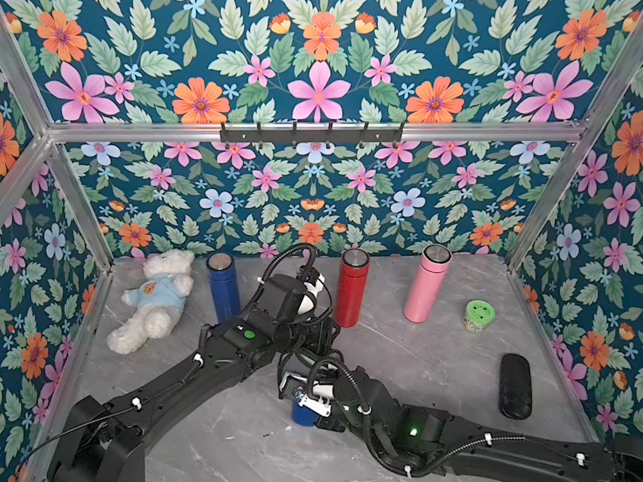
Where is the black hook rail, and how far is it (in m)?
(258, 136), 0.936 m
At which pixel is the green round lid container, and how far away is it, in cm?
(478, 314), 104.5 cm
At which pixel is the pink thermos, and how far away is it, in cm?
(436, 258), 93.3 cm
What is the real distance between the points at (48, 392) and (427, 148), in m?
1.05
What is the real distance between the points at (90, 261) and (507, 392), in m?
1.12
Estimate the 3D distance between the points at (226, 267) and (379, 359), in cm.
44.2
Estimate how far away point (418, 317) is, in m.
1.09
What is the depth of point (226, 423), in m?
0.93
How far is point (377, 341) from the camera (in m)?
1.07
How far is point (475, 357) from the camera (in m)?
1.03
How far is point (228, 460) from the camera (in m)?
0.88
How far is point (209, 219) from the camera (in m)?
1.16
